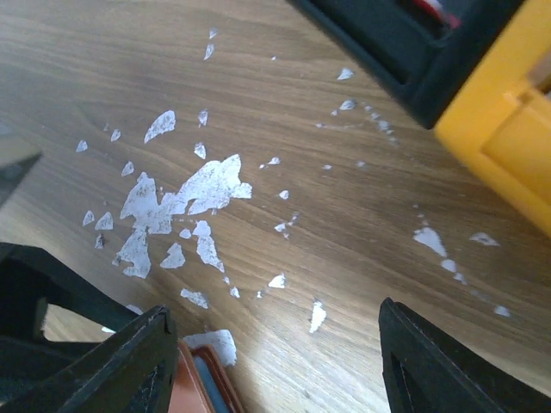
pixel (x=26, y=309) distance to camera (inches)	6.0
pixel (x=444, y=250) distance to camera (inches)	5.2
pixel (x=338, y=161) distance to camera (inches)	6.1
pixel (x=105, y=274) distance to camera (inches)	8.4
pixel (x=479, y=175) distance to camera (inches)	4.1
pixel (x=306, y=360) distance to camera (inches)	6.0
